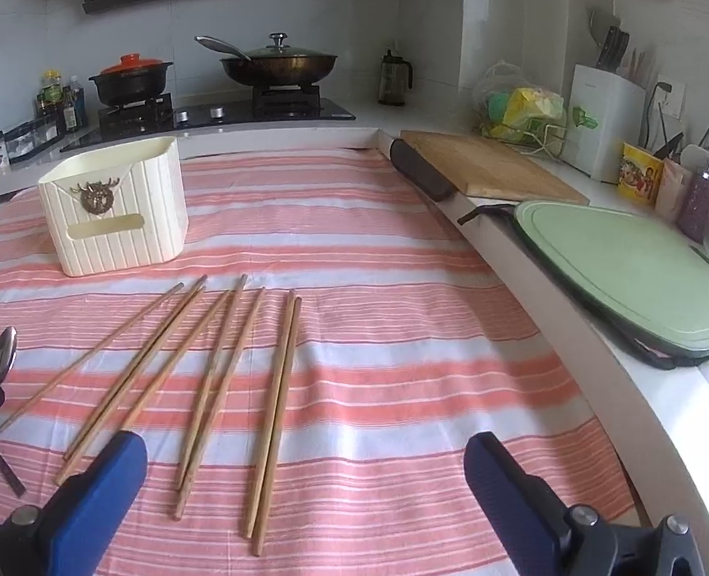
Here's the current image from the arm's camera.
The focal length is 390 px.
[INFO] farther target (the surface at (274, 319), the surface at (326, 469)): surface at (274, 319)
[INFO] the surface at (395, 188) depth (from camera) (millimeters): 635
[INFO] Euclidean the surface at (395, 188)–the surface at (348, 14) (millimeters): 917
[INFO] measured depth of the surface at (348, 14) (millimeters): 1100
